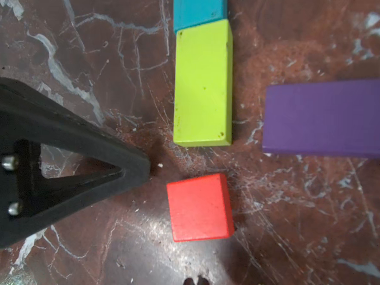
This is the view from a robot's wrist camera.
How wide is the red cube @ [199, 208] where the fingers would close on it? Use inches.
I'd put it at 1.3 inches.
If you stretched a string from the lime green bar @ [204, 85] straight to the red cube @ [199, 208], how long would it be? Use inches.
Best guess: 2.3 inches.
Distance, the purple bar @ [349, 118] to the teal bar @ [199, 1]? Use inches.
Close to 3.7 inches.
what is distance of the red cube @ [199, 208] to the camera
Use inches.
Estimated at 4.3 inches.
